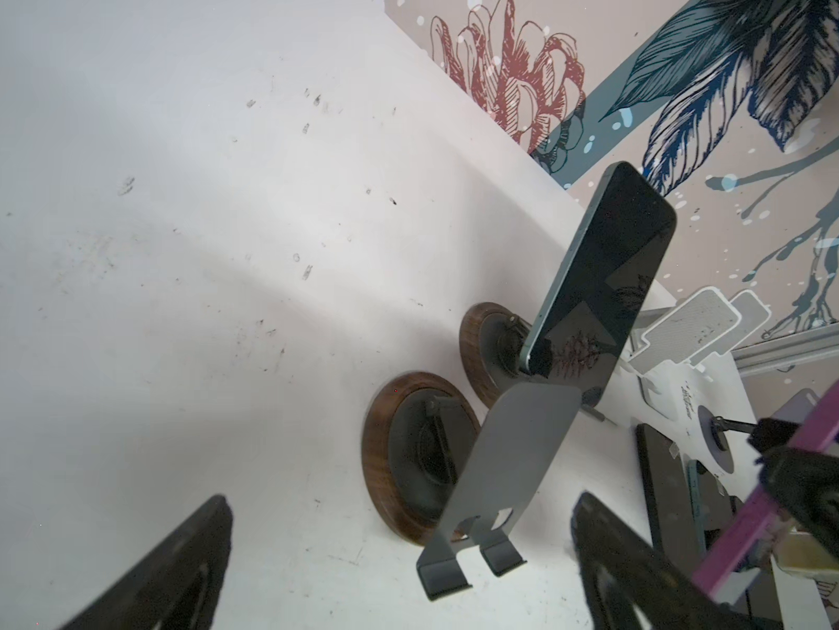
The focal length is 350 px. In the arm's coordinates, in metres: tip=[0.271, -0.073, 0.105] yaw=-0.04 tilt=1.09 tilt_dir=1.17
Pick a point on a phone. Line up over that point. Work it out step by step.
Phone: at (585, 320)
Spot straight below the gripper: (277, 517)
Error right in the picture ≈ 0.159 m
Error up in the picture ≈ 0.104 m
Picture right, in the arm's axes = (cos(yaw), sin(yaw)) = (cos(-0.04), sin(-0.04)) = (0.999, -0.040)
Picture up, in the arm's axes = (-sin(yaw), cos(yaw)) = (0.040, 0.999)
Move = error right · picture right + error up · picture up = 0.159 · (0.999, -0.040) + 0.104 · (0.040, 0.999) = (0.163, 0.098) m
Target = tip + move = (0.271, -0.073) + (0.163, 0.098) = (0.434, 0.025) m
Distance to move = √(0.163² + 0.098²) = 0.190 m
Lined up already (within 0.02 m)? 0.190 ≥ 0.02, so no
